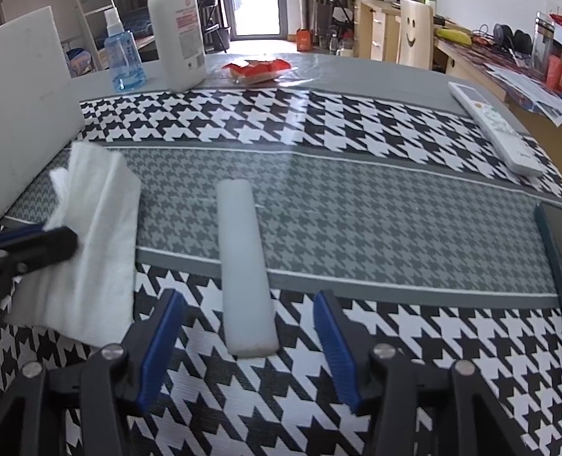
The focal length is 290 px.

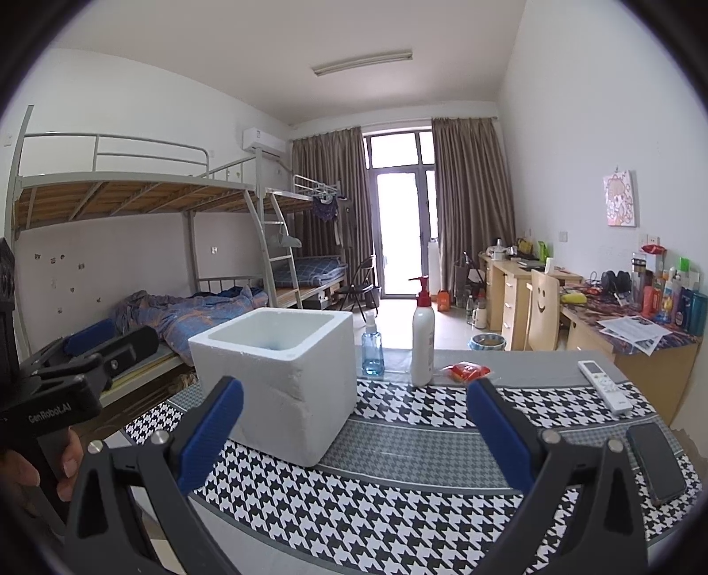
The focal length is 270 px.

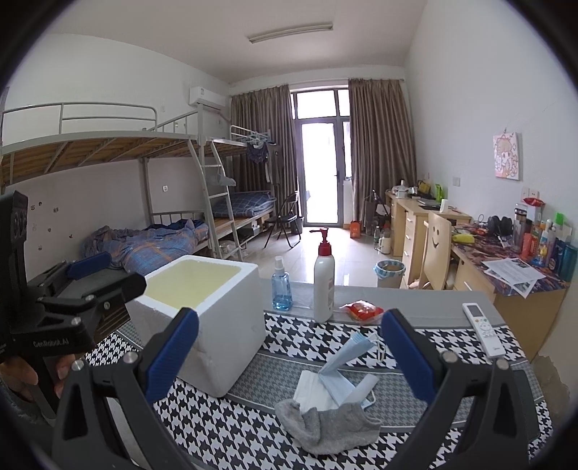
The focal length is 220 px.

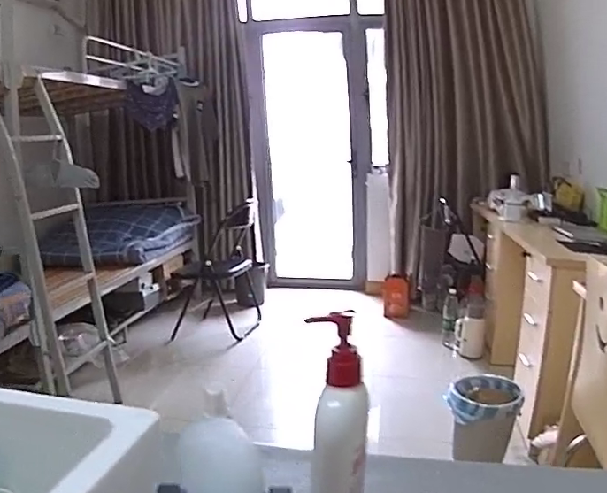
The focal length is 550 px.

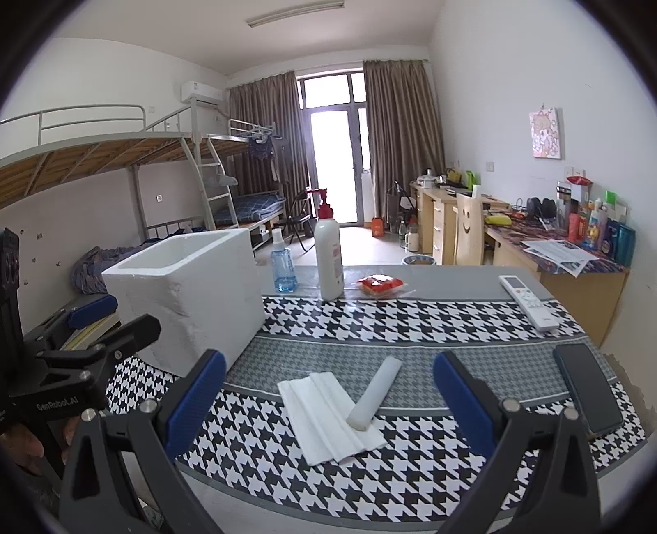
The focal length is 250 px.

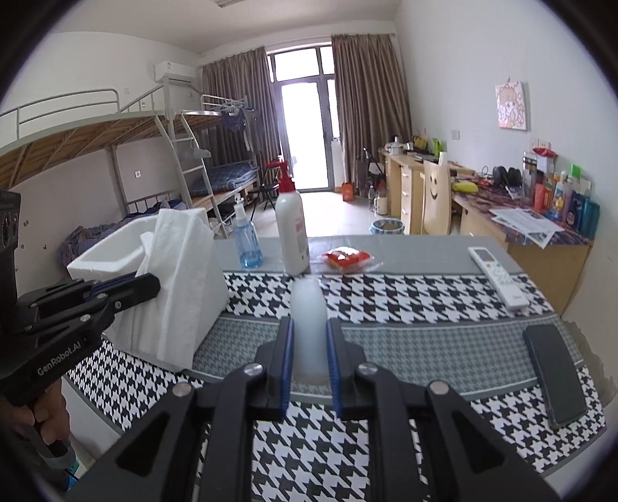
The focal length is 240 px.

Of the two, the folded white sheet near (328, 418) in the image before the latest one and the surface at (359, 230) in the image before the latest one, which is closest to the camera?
The folded white sheet near (328, 418) in the image before the latest one, by the look of it.
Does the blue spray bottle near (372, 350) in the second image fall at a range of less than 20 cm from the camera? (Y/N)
N
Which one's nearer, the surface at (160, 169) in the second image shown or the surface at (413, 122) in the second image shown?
The surface at (160, 169) in the second image shown.
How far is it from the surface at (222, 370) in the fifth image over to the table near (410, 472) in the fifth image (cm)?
~18.8 cm
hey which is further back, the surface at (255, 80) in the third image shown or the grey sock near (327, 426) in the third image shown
The surface at (255, 80) in the third image shown.
